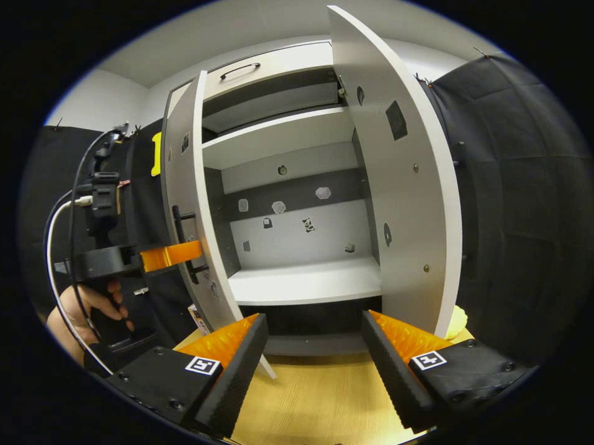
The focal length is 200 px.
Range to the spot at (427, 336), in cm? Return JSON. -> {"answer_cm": 8}
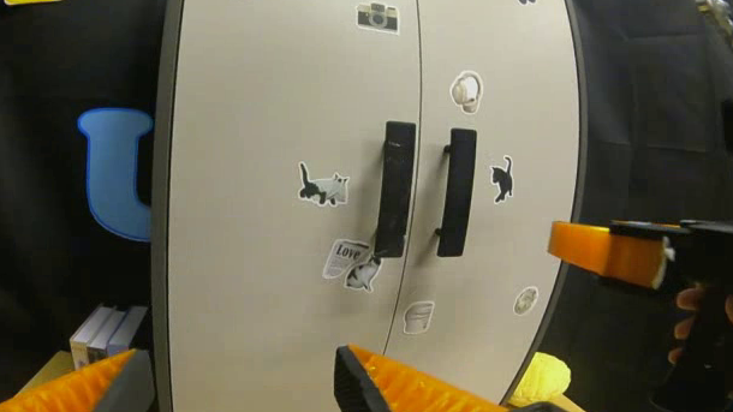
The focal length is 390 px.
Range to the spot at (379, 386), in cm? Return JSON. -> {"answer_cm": 12}
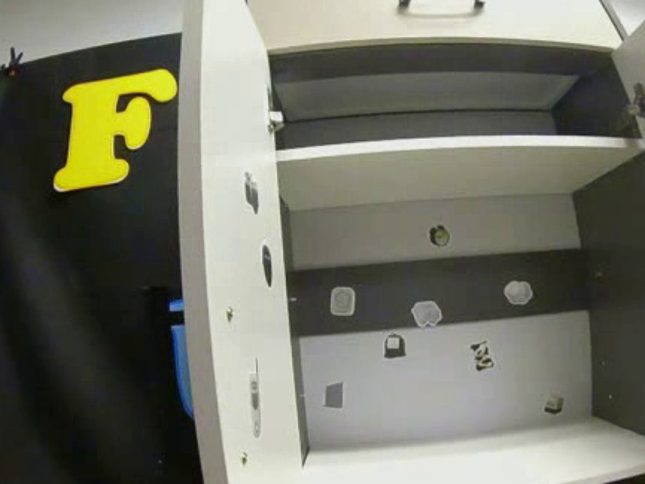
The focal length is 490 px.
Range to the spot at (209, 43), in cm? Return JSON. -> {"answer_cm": 30}
